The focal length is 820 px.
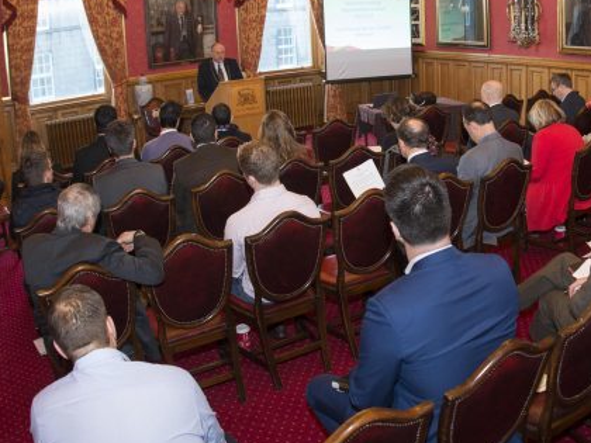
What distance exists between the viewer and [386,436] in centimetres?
247

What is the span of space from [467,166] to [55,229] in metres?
2.79

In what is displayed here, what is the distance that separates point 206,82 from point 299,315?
7.32 metres

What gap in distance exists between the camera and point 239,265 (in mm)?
4822

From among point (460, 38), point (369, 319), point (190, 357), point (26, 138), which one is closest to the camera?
point (369, 319)

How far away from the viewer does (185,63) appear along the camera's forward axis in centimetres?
1223

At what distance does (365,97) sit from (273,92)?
59.7 inches

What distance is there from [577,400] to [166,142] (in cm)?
473

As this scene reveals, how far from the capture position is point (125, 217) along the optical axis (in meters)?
5.38

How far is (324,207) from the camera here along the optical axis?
7.65 m

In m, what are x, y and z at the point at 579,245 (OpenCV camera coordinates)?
(2.36, 0.20, 6.57)

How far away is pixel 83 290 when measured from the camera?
276 centimetres

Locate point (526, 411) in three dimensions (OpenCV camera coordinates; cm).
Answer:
(87, 71, 303)

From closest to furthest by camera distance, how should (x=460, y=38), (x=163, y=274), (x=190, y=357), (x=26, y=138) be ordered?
(x=163, y=274) < (x=190, y=357) < (x=26, y=138) < (x=460, y=38)

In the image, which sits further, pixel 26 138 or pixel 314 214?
pixel 26 138

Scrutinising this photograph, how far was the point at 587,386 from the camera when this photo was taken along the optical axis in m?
3.27

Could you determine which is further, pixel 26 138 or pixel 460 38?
pixel 460 38

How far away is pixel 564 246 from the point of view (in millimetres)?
6506

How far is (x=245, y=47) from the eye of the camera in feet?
41.4

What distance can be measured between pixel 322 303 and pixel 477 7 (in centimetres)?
841

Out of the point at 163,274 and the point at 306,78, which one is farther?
the point at 306,78

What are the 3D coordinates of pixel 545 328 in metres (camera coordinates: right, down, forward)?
(1.16, 0.50, 3.70)

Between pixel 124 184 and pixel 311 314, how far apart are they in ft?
5.48
